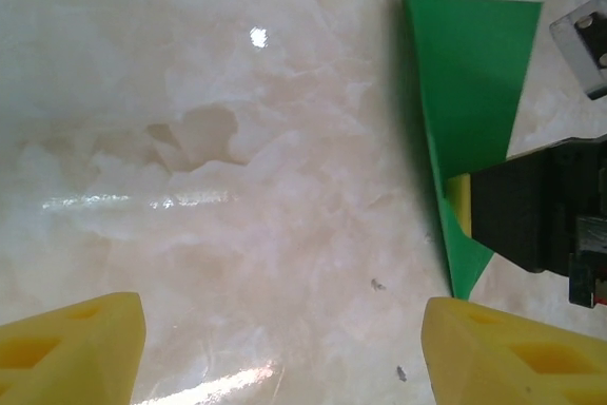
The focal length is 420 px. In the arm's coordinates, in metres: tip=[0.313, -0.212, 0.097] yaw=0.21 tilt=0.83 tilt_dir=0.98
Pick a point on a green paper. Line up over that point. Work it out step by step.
Green paper: at (473, 43)
Where the gripper would land: (150, 266)
Gap right in the image ≈ 0.181 m
Gap up in the image ≈ 0.120 m
Image right, in the arm's axes = (cos(yaw), sin(yaw)) = (cos(0.21), sin(0.21)) = (0.978, 0.208)
Image up, in the arm's axes = (-sin(yaw), cos(yaw)) = (-0.208, 0.978)
Move = gap right × image right + gap up × image up = 0.181 × (0.978, 0.208) + 0.120 × (-0.208, 0.978) = (0.152, 0.155) m
Goal = tip + move = (0.313, -0.212) + (0.152, 0.155) = (0.465, -0.057) m
Length of the move = √(0.152² + 0.155²) = 0.217 m
Lined up already (within 0.02 m)? 0.217 ≥ 0.02, so no
